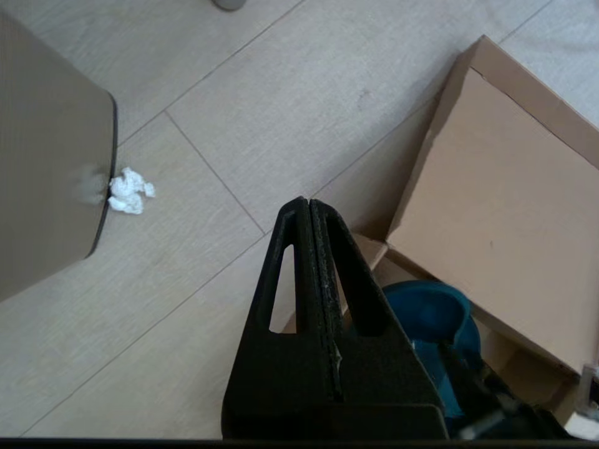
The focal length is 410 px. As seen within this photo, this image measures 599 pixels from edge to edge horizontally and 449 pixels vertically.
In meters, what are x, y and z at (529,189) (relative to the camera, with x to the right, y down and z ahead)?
(0.308, -0.048, 0.561)

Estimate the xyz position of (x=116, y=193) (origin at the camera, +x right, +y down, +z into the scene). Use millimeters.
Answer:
(-239, -40, 507)

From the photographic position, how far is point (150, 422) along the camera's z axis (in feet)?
1.793

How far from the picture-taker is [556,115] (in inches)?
22.60

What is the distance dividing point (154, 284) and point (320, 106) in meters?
0.334

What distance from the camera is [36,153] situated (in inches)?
11.43

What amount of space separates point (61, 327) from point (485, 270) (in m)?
0.553

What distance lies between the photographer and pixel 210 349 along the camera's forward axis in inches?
21.95

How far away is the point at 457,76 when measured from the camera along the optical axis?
0.549 m

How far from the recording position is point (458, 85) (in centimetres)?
54.0

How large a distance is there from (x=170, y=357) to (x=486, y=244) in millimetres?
443

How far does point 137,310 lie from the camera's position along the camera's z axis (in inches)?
21.11

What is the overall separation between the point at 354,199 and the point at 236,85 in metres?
0.224

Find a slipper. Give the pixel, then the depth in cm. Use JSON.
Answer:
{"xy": [428, 312], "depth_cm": 48.5}

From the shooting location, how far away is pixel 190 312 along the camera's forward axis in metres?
0.549

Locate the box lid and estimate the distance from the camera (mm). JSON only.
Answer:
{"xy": [510, 231], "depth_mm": 532}
